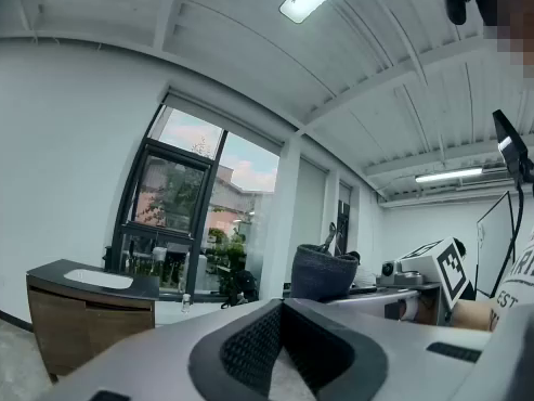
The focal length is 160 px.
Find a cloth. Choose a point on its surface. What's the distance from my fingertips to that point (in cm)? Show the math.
Where the fingertips would meet: at (291, 295), depth ≈ 11.0 cm
Cloth: at (322, 271), depth ≈ 13.2 cm
Ahead = object depth − fingertip depth = 13.2 − 11.0 = 2.2 cm
Right of the fingertips ≈ 2.7 cm
Down from the fingertips ≈ -1.0 cm
Distance = √(ahead² + right² + down²) = √(2.2² + 2.7² + (-1.0)²) = 3.6 cm
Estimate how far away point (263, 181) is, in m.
2.206
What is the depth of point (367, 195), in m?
3.288
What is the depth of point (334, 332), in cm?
6.5
